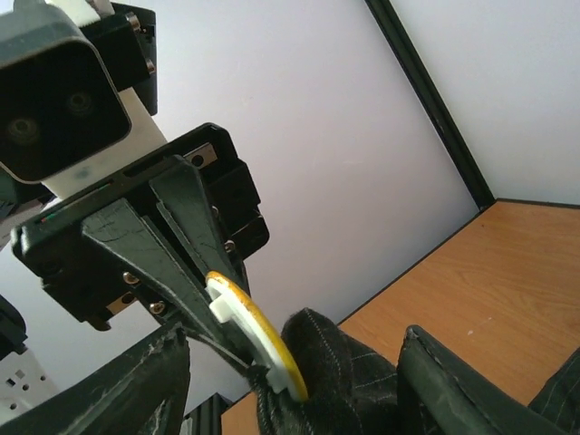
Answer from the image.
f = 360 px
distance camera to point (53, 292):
14.0 centimeters
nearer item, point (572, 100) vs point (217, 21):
point (572, 100)
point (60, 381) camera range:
68.0 centimeters
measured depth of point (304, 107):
71.6 centimeters
